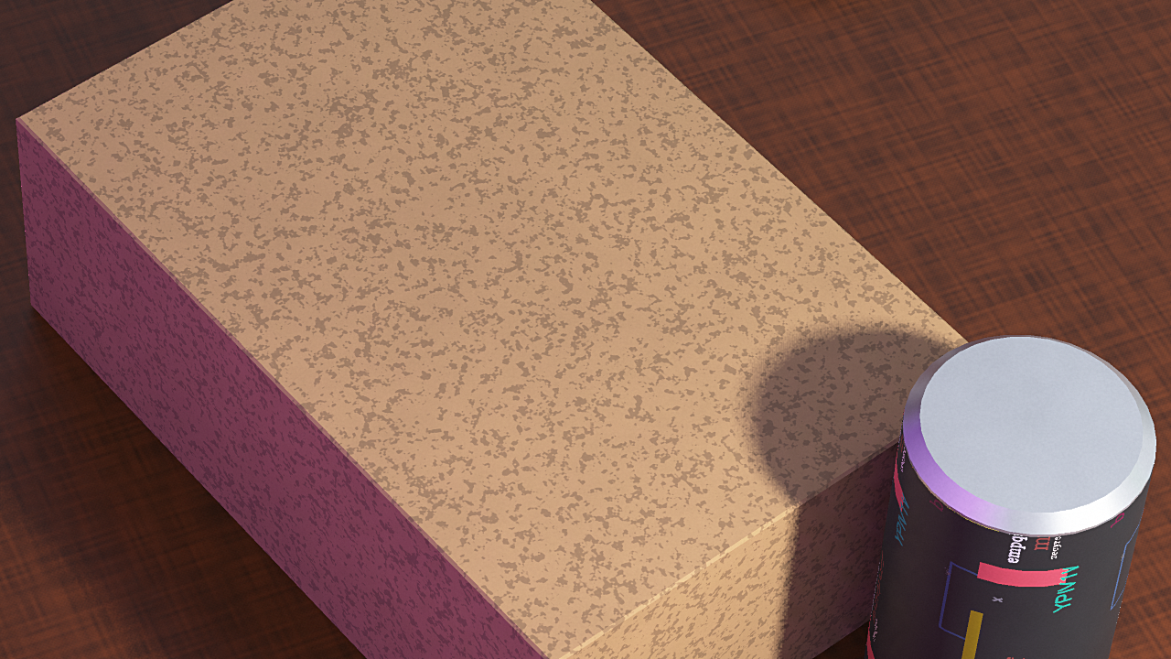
What's the z-distance of the can near (1012, 505) from the camera? 3.7ft, roughly.
please estimate depth for point (1136, 478) I'd say 3.7ft.
How far does the camera sit from point (420, 43)? Its depth is about 4.2ft.
How far into the scene is point (252, 434), counting from the camera? 4.0ft or so.
Work out how far point (60, 637) is from the camera's viewpoint. The camera is 4.0ft from point (60, 637).
What is the depth value of point (656, 144)? That's 4.1ft.
Is point (510, 250) less than 2ft away from where the picture was taken? no
